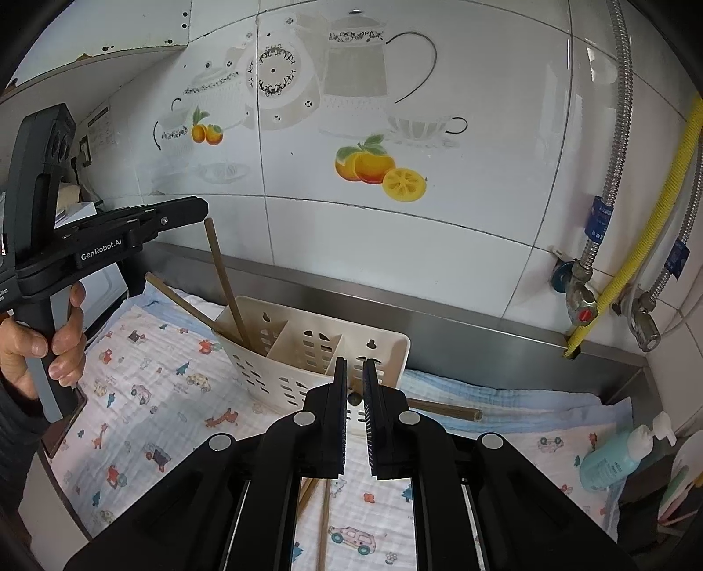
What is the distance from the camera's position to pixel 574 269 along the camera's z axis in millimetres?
211

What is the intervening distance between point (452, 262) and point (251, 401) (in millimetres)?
317

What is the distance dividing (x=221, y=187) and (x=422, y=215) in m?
0.275

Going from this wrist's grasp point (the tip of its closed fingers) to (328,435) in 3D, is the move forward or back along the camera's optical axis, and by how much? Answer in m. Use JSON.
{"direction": "back", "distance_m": 0.055}

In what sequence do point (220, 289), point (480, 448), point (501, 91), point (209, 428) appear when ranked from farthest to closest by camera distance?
point (220, 289)
point (209, 428)
point (501, 91)
point (480, 448)

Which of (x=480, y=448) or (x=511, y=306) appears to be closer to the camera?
(x=480, y=448)

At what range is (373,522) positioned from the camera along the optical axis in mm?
223

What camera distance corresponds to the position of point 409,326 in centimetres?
34.1

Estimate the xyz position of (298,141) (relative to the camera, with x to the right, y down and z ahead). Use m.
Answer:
(-0.059, -0.175, 0.261)

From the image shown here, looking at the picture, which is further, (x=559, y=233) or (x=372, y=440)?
(x=559, y=233)

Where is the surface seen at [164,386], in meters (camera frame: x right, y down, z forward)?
(-0.294, 0.138, 0.336)

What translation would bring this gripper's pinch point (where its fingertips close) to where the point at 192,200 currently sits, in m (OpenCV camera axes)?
(-0.118, -0.110, 0.037)

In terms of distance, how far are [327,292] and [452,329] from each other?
167mm

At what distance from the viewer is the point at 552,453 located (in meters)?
0.258

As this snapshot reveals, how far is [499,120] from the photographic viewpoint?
18.2cm

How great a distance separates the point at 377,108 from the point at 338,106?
4.1 centimetres

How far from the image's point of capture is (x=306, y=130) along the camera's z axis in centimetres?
25.1

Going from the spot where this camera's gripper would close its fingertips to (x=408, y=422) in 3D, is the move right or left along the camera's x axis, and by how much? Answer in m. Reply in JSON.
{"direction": "right", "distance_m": 0.017}

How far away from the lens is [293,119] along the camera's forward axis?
0.245 m

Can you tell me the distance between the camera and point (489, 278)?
0.952 ft

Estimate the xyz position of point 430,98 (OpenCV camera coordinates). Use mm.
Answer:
(74, -187, 193)

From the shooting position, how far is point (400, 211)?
0.280 m

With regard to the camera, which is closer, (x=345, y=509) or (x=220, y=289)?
(x=345, y=509)

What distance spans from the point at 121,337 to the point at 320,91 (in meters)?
0.555

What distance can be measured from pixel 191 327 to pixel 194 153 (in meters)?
0.302

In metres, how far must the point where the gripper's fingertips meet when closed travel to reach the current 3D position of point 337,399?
0.041

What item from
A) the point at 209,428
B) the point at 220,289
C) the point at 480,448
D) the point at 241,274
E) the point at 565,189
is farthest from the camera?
the point at 220,289
